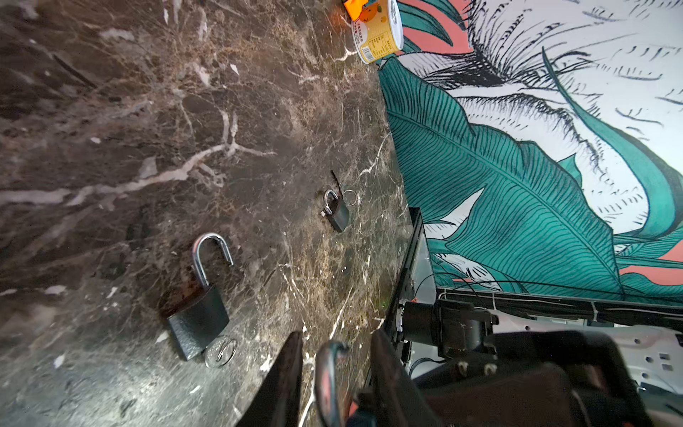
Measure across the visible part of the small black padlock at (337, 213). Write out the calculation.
True size ≈ 4.8 cm
Edges: (326, 191), (345, 227)
Size in pixels = √((345 - 326)² + (227 - 191)²) = 41 px
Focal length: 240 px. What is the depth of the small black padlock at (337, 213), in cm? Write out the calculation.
Depth = focal length × true size / size in pixels = 240 × 4.8 / 41 = 28.1 cm
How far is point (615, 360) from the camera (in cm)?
9.3
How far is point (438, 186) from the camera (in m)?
0.618
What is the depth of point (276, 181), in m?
0.222
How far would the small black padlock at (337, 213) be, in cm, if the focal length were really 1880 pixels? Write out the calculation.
Depth = focal length × true size / size in pixels = 1880 × 4.8 / 41 = 220.1 cm
